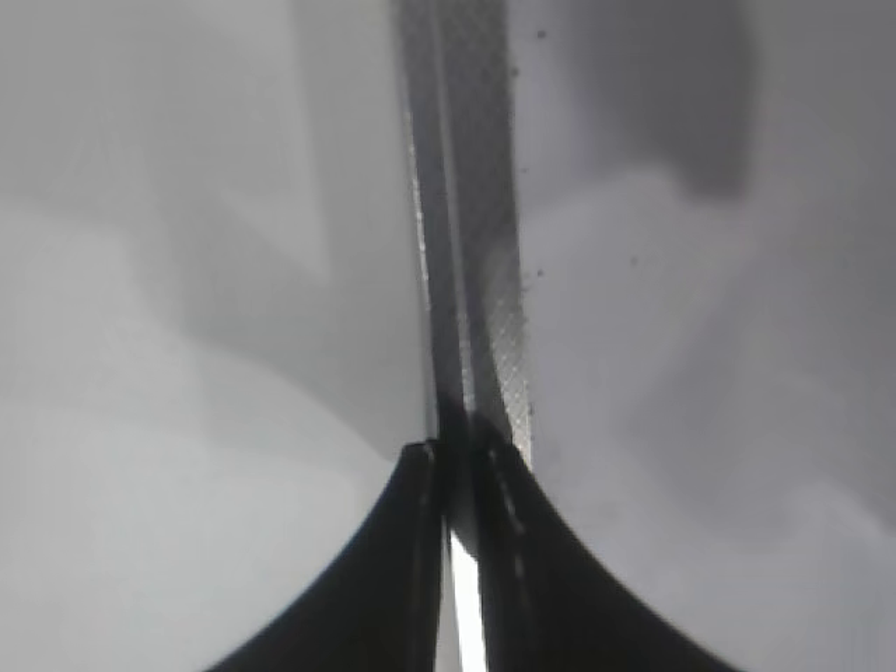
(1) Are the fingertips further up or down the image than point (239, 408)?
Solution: Down
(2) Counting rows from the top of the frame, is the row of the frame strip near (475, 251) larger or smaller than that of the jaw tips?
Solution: Smaller
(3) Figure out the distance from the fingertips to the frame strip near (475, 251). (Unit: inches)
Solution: Approx. 2.0 in
